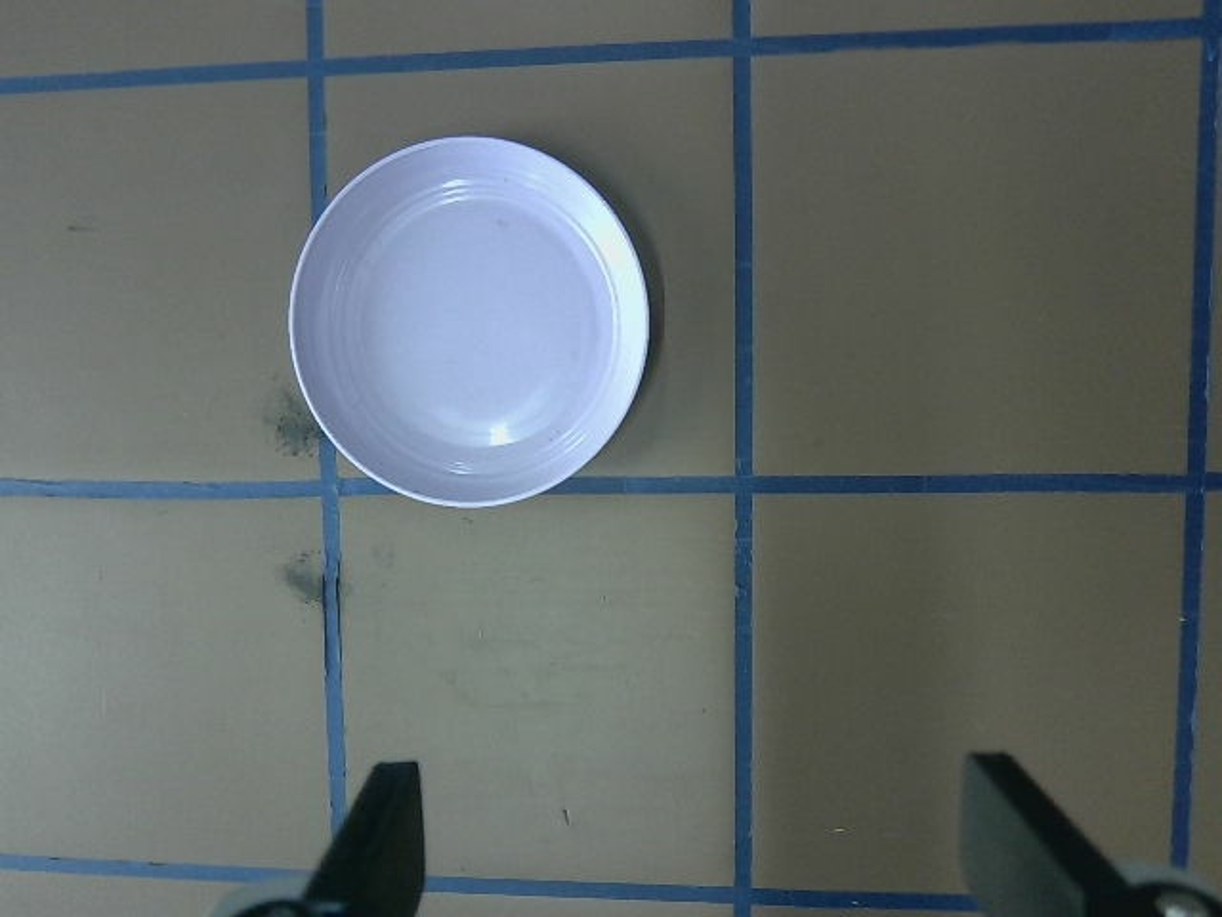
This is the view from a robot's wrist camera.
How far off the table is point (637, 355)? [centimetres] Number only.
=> 2.2
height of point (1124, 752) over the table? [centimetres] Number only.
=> 0.0
